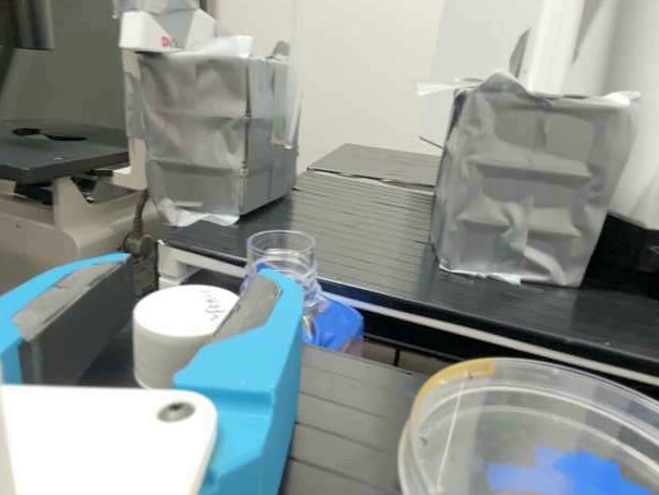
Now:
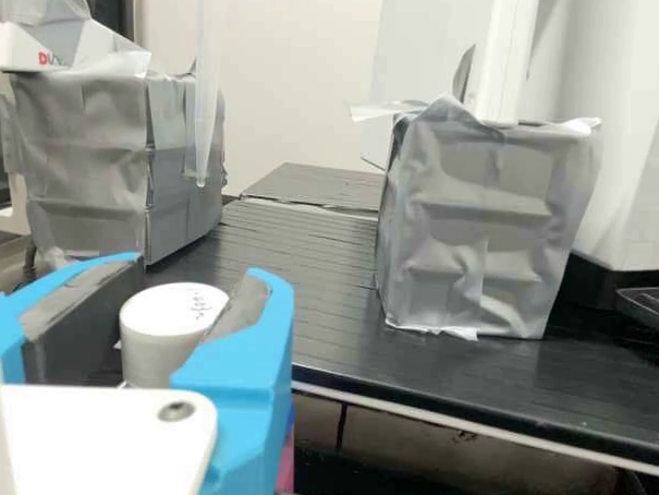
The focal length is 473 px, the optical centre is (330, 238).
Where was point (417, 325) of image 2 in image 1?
[467, 270]
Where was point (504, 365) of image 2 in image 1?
[542, 303]
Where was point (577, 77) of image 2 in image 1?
[624, 57]
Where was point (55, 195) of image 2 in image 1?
[169, 155]
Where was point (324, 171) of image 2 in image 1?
[381, 151]
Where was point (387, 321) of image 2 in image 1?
[441, 266]
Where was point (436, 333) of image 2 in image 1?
[483, 277]
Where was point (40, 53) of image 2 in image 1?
[163, 37]
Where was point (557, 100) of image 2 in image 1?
[600, 78]
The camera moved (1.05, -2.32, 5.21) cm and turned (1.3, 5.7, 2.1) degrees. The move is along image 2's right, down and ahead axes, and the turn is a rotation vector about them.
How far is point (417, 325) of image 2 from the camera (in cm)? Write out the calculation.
Same point in image 1: (467, 270)
Lens distortion: small
Without the rotation = (467, 270) rotated by (-1.3, -5.7, -2.1) degrees = (419, 276)
Parallax in y = 276 - 325 = -49 px
Pixels from centre = 276 - 238 = 38 px
Depth = (focal length * move down - pixels from centre * move ahead) / parallax = (473 * (-2.32) - 38 * 5.21) / (-49) = (-1097.36 - 197.98) / (-49) = -1295.34 / (-49) = 26.4 cm
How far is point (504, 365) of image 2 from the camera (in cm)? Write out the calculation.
Same point in image 1: (542, 303)
Lens distortion: small
Without the rotation = (542, 303) rotated by (-1.3, -5.7, -2.1) degrees = (491, 305)
Parallax in y = 305 - 365 = -60 px
Pixels from centre = 305 - 238 = 67 px
Depth = (focal length * move down - pixels from centre * move ahead) / parallax = (473 * (-2.32) - 67 * 5.21) / (-60) = (-1097.36 - 349.07) / (-60) = -1446.43 / (-60) = 24.1 cm
